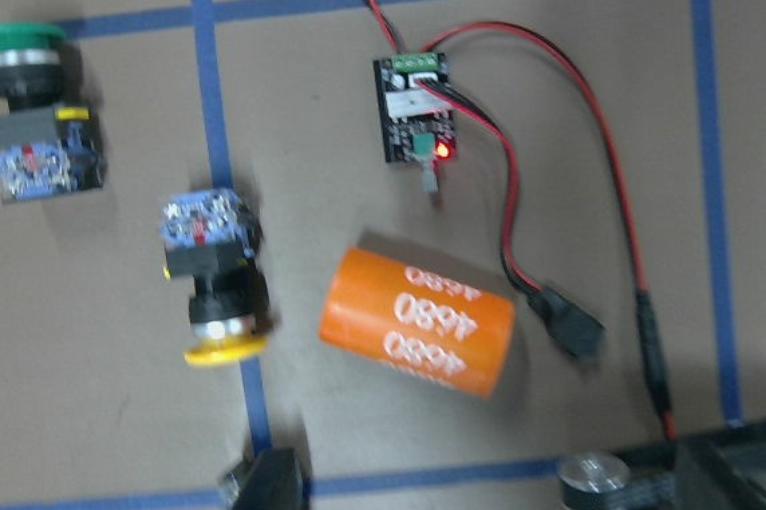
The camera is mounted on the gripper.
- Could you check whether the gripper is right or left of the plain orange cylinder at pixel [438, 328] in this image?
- right
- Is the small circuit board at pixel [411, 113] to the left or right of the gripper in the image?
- left
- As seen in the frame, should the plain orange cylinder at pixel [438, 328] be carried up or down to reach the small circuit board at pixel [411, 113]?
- up
